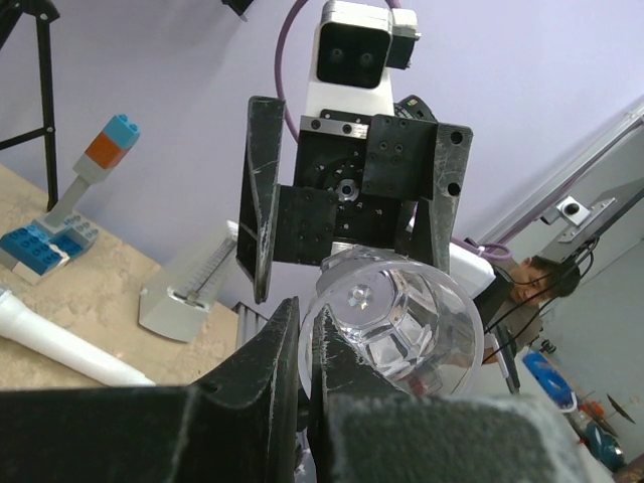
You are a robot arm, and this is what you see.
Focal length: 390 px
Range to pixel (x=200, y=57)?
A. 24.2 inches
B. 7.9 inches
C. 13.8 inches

A

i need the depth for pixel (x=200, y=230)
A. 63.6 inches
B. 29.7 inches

B

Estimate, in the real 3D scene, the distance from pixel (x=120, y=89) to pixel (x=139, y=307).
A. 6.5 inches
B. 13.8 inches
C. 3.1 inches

B

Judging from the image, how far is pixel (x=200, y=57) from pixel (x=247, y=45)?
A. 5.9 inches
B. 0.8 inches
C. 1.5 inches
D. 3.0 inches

D

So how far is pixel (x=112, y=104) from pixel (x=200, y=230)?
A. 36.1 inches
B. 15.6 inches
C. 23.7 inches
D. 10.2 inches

D

